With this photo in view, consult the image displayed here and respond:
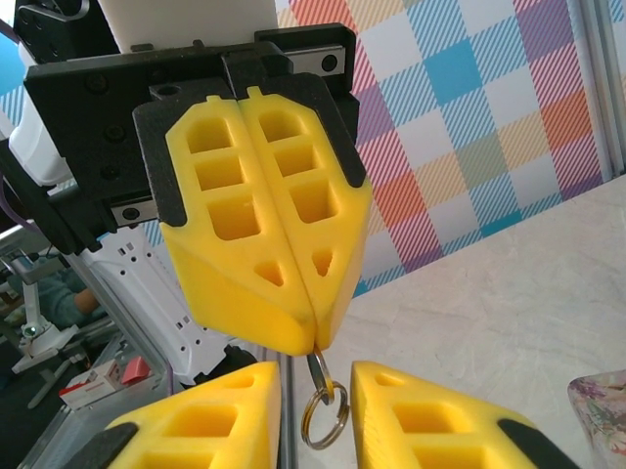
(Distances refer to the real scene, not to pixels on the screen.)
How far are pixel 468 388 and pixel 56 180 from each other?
0.497 metres

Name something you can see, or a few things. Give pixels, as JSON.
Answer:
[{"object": "thin silver metal key ring", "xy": [324, 416]}]

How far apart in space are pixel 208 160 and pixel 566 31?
0.832 m

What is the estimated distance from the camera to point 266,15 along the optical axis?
0.424ft

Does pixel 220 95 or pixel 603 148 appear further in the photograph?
pixel 603 148

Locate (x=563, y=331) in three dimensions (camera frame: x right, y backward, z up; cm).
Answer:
(30.8, -45.9, -11.6)

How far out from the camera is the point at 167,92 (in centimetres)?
10.5

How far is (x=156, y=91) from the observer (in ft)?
0.340

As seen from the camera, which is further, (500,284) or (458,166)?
(458,166)

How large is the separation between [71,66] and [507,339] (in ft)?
1.736

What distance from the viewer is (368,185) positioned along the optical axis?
0.301ft

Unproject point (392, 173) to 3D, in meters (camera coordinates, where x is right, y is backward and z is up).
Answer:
(0.161, -0.736, 0.120)

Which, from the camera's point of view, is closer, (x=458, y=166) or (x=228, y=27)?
(x=228, y=27)

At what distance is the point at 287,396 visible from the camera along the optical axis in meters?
0.580

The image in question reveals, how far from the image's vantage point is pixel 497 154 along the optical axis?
2.424 ft

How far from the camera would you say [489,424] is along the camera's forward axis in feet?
0.204

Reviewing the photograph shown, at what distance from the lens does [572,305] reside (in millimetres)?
487

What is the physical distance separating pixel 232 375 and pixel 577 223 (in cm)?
72.1
